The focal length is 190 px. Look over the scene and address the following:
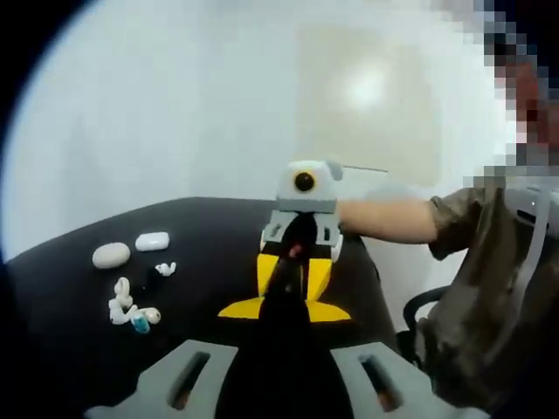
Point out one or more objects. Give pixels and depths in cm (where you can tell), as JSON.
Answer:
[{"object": "single white earphone", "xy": [165, 269], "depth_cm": 17.0}, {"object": "oval white charging case", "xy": [111, 255]}, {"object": "rounded-rectangular white charging case", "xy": [152, 241], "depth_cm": 22.8}, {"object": "black tabletop", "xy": [201, 236], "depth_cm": 30.9}]

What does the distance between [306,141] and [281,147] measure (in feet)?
0.331

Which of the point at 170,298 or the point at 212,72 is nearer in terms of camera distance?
the point at 170,298

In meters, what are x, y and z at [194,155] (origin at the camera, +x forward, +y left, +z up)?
(0.773, 0.435, 0.278)

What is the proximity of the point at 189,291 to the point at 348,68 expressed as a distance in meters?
0.897

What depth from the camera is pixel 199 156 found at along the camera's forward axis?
77.0cm

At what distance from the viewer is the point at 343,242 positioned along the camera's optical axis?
30.4 centimetres

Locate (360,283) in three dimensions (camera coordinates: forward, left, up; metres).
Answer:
(0.182, -0.082, -0.076)

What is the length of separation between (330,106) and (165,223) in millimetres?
704

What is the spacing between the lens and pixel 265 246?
0.615ft

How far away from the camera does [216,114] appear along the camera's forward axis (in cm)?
71.2

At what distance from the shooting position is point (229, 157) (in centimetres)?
75.2

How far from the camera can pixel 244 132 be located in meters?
0.716

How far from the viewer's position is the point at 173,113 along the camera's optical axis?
604 mm

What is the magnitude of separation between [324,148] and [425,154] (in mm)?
459

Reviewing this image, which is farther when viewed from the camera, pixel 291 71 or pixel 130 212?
pixel 291 71

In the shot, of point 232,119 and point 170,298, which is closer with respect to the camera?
point 170,298

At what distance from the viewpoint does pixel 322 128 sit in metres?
0.668
